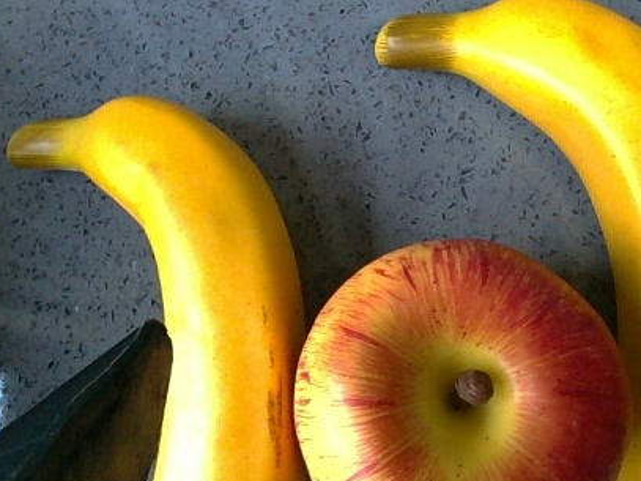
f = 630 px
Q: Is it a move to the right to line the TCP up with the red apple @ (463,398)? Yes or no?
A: yes
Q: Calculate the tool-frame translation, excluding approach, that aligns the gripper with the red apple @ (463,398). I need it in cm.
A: 1.0 cm right and 2.2 cm down
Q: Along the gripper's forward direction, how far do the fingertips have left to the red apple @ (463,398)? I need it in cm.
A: 0.8 cm
